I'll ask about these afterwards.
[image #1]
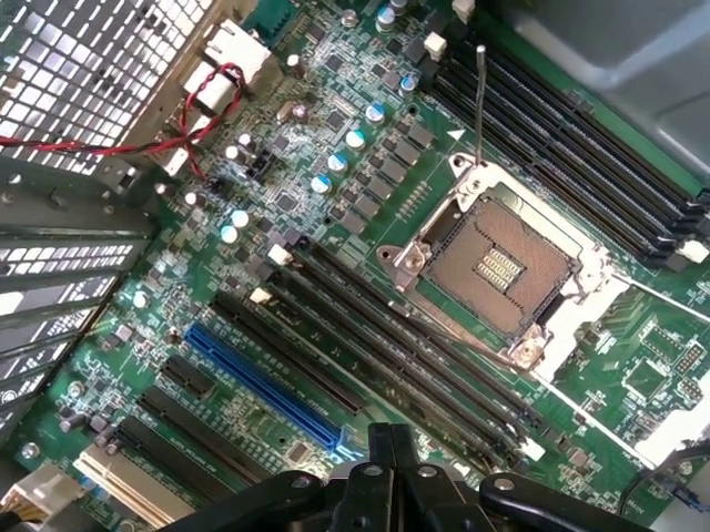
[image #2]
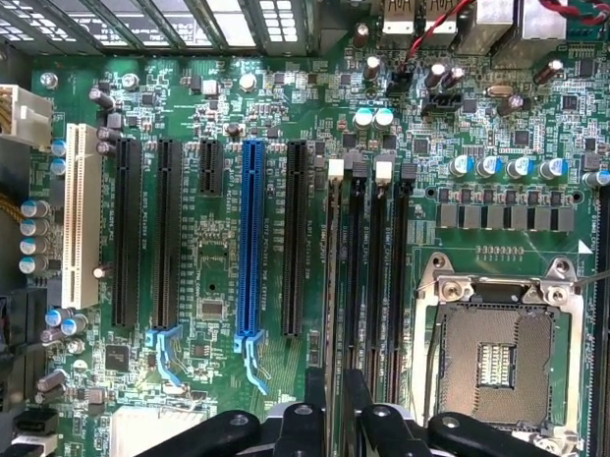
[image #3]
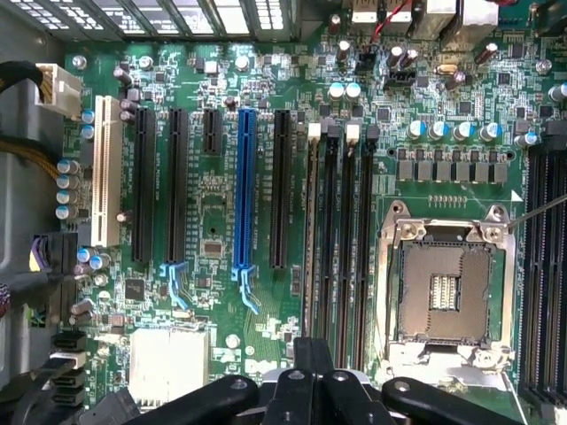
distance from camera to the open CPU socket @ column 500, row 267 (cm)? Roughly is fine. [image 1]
21 cm
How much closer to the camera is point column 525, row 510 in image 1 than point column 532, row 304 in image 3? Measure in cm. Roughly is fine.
10 cm
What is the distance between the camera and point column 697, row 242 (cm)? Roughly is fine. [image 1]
19 cm
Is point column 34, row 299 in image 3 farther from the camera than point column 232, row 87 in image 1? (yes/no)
no
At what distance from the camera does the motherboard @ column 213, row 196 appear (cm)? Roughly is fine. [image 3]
21 cm
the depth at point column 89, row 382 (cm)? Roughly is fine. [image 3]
21 cm
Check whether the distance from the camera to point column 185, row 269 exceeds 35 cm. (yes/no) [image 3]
no
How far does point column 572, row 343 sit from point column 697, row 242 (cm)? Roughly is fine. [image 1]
7 cm
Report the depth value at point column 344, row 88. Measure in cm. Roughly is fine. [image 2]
19 cm
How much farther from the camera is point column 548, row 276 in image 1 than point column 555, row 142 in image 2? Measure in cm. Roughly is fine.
3 cm
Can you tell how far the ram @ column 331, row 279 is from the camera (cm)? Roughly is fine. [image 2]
18 cm
